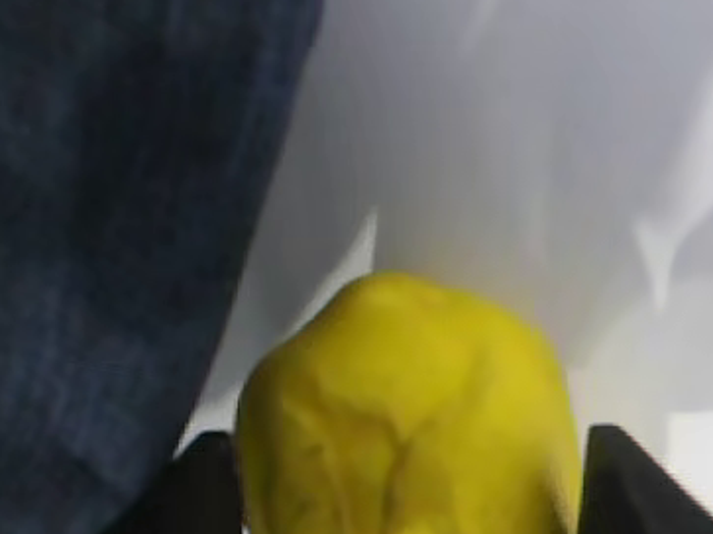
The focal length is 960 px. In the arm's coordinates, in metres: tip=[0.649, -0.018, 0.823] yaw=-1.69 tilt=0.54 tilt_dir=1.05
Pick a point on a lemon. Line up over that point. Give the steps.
Lemon: pixel (409, 527)
Where the gripper would land: (403, 495)
Error right in the picture ≈ 0.003 m
Error up in the picture ≈ -0.002 m
Picture right, in the arm's axes = (cos(yaw), sin(yaw)) = (cos(-1.69), sin(-1.69)) = (-0.119, -0.993)
Picture up, in the arm's axes = (-sin(yaw), cos(yaw)) = (0.993, -0.119)
Move = error right * picture right + error up * picture up = 0.003 * (-0.119, -0.993) + (-0.002) * (0.993, -0.119) = (-0.002, -0.003) m
Goal = tip + move = (0.649, -0.018) + (-0.002, -0.003) = (0.647, -0.021) m
Distance to move = sqrt((-0.002)^2 + (-0.003)^2) = 0.004 m
Already lined up (within 0.02 m)? 0.004 < 0.02, so yes
